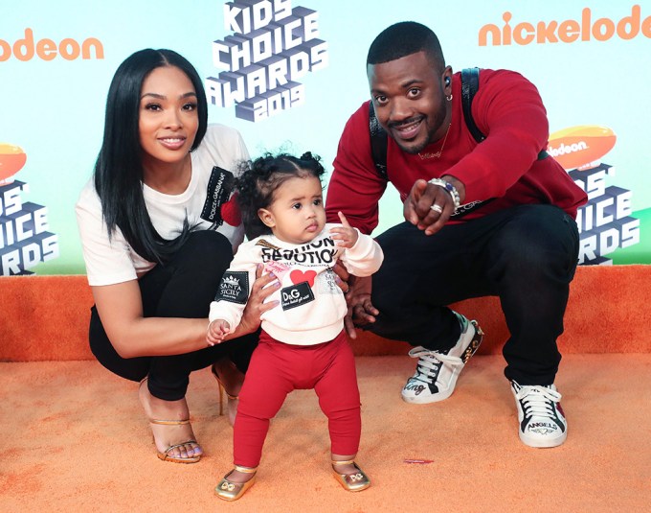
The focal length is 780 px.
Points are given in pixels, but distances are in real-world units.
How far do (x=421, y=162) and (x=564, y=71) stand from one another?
978mm

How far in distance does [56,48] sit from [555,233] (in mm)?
1961

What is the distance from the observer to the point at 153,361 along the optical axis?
1982 mm

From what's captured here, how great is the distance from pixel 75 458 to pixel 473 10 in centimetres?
196

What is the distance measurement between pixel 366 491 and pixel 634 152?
5.65 ft

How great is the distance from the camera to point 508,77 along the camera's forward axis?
2.02m

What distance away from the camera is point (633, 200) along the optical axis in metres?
2.83

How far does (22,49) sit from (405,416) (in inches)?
76.9

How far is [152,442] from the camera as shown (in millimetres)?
2062

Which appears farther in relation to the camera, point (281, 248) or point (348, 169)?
point (348, 169)

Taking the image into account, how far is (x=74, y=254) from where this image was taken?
300cm

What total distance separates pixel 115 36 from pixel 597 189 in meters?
1.85

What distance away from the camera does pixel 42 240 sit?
9.83ft

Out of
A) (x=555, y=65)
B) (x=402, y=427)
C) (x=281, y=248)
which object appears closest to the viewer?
(x=281, y=248)

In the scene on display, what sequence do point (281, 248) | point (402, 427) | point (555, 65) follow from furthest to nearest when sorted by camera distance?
point (555, 65) → point (402, 427) → point (281, 248)

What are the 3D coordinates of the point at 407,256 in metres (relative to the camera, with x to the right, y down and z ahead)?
(0.24, 0.00, 2.27)

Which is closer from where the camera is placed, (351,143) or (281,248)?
(281,248)

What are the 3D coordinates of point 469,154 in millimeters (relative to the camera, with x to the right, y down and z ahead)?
(313, -221, 1700)

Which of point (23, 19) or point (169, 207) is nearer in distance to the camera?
point (169, 207)

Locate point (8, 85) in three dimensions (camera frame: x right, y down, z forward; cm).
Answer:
(-119, -64, 292)

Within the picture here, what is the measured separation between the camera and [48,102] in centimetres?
292

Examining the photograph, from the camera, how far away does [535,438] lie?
6.32 feet

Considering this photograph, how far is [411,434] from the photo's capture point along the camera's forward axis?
2.05 meters
